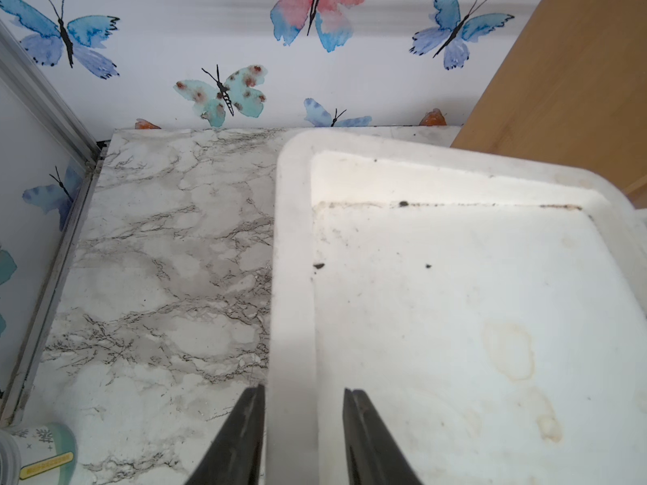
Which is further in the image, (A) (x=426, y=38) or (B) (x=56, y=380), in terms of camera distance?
(A) (x=426, y=38)

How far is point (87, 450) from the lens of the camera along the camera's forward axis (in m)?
0.269

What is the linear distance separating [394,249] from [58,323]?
0.425m

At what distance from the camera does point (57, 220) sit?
412 mm

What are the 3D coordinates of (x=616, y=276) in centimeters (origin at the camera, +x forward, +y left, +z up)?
(15.1, -14.9, -1.6)

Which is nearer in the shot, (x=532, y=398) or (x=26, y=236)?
(x=532, y=398)

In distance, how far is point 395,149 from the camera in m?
0.136

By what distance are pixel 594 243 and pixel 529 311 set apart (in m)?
0.060

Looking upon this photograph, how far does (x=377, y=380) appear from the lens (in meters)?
0.110

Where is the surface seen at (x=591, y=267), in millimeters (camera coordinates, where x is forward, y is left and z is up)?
(151, -137, -12)

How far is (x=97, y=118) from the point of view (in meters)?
0.434

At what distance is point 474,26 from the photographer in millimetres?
430

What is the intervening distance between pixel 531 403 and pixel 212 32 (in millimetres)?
481

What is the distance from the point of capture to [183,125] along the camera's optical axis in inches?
18.72

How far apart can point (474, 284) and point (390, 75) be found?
43.4 cm

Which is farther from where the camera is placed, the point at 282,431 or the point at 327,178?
the point at 327,178

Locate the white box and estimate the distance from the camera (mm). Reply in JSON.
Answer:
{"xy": [456, 335], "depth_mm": 125}

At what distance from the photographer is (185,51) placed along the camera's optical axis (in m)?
0.380
